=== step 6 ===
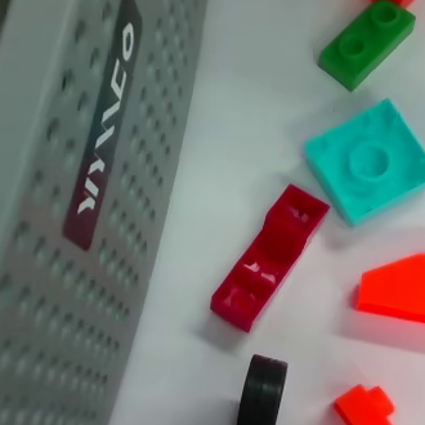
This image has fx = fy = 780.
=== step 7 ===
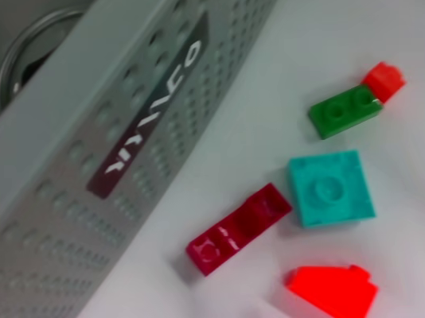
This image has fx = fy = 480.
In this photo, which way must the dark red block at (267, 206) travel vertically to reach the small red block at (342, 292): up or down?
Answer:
down
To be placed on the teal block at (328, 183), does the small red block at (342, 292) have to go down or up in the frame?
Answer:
up
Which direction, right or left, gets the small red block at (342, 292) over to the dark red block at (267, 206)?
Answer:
left
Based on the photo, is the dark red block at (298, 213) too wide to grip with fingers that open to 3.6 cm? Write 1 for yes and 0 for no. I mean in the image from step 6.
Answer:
0
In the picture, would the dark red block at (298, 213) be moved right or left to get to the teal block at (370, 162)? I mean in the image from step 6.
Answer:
right
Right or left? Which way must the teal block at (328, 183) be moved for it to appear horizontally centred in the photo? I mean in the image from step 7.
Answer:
left
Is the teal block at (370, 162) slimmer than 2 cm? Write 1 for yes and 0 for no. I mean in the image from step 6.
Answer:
0
